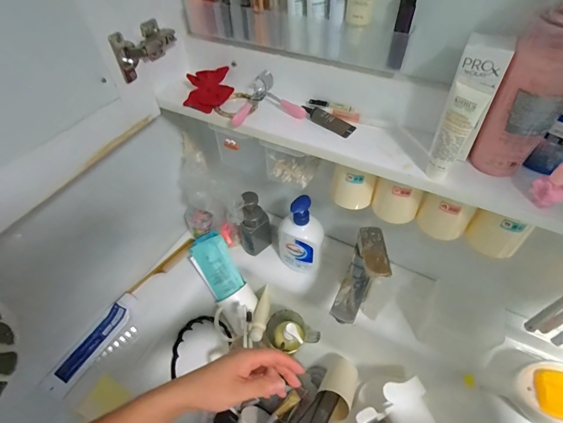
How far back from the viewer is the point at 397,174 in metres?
0.374

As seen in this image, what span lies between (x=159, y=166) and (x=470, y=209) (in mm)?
489

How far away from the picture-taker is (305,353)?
2.354 ft

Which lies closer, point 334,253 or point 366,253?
point 366,253

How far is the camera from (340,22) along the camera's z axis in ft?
1.226

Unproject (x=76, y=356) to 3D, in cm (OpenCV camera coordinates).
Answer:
(-37.3, 26.4, 58.9)

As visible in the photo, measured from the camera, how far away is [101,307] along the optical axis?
0.617 m

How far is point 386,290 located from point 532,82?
0.437m

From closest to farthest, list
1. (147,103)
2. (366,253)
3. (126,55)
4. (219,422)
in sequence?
(126,55), (147,103), (366,253), (219,422)

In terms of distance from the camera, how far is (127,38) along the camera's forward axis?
418mm

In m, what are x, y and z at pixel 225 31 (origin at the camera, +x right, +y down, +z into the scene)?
(-0.078, -0.251, 0.453)

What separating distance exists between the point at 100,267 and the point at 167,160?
0.222 meters

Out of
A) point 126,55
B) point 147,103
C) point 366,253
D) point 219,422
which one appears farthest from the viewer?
point 219,422

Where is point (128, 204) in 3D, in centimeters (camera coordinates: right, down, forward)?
(-25.8, -1.2, 54.8)

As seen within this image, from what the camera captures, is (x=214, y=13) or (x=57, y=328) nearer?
(x=214, y=13)

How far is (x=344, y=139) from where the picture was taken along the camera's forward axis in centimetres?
41.9

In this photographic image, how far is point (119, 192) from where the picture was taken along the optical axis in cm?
51.7

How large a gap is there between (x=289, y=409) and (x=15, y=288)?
0.465 m

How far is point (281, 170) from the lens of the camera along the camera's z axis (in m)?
0.500

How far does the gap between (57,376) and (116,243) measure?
0.258m

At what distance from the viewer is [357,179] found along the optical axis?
0.444 meters

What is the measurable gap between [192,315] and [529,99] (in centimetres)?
65.6

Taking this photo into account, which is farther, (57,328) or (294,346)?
(294,346)
